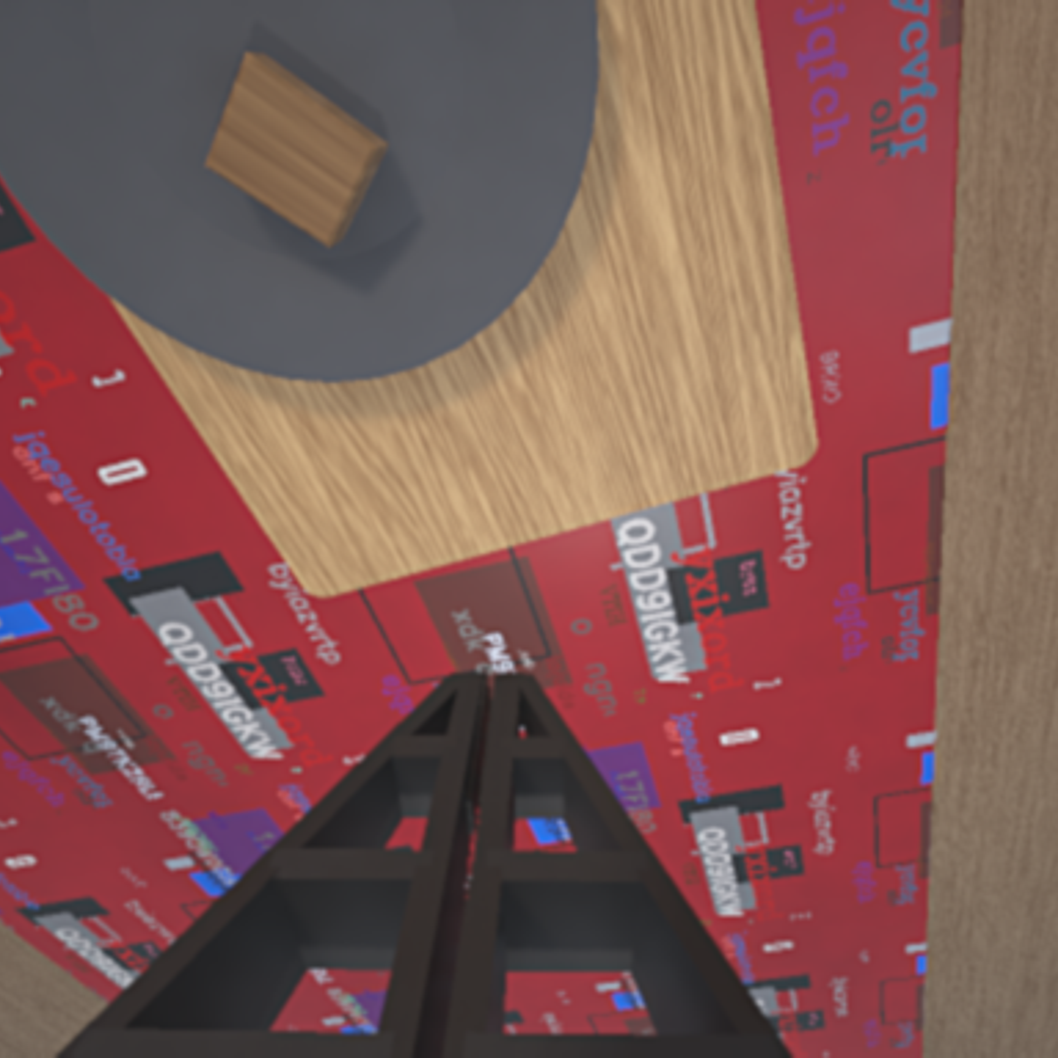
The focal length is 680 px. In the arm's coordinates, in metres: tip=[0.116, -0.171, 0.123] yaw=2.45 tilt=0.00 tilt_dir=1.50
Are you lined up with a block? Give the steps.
Block: pixel (293, 150)
Spot straight below the gripper: (538, 309)
Gap right in the image: about -0.083 m
Gap up in the image: about 0.060 m
Image right, in the arm's axes = (cos(yaw), sin(yaw)) = (cos(2.45), sin(2.45)) = (-0.770, 0.638)
Image up, in the arm's axes = (-sin(yaw), cos(yaw)) = (-0.638, -0.770)
Move = gap right * image right + gap up * image up = -0.083 * (-0.770, 0.638) + 0.060 * (-0.638, -0.770) = (0.026, -0.099) m
New position = tip + move = (0.116, -0.171) + (0.026, -0.099) = (0.142, -0.270) m
Distance to move = sqrt(0.026^2 + (-0.099)^2) = 0.102 m
Lined up (within 0.02 m)? 0.102 >= 0.02, so no
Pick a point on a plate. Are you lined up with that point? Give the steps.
Plate: pixel (219, 260)
Spot straight below the gripper: (538, 309)
Gap right in the image: about -0.127 m
Gap up in the image: about 0.020 m
Image right, in the arm's axes = (cos(yaw), sin(yaw)) = (cos(2.45), sin(2.45)) = (-0.770, 0.638)
Image up, in the arm's axes = (-sin(yaw), cos(yaw)) = (-0.638, -0.770)
Move = gap right * image right + gap up * image up = -0.127 * (-0.770, 0.638) + 0.020 * (-0.638, -0.770) = (0.085, -0.096) m
New position = tip + move = (0.116, -0.171) + (0.085, -0.096) = (0.201, -0.267) m
Distance to move = sqrt(0.085^2 + (-0.096)^2) = 0.128 m
Lined up (within 0.02 m)? 0.128 >= 0.02, so no
